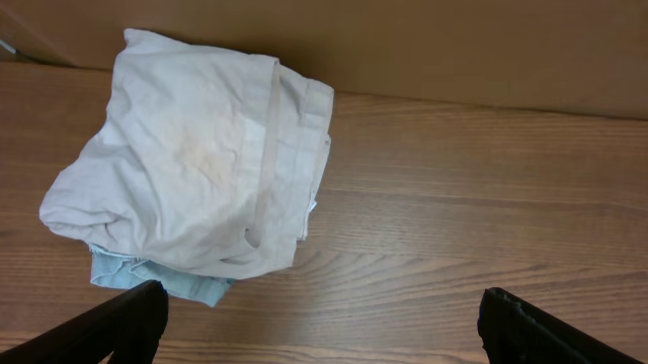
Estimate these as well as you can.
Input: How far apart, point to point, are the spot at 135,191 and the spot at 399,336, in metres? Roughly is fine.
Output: About 0.37 metres apart.
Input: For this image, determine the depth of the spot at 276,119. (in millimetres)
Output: 406 millimetres, roughly.
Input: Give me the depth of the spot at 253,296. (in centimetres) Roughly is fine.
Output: Around 43 centimetres.
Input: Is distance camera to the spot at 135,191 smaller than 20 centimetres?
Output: Nope.
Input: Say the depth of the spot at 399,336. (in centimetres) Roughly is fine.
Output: I'd say 43 centimetres.
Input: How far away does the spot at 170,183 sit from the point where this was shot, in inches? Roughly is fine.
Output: It's about 14 inches away.
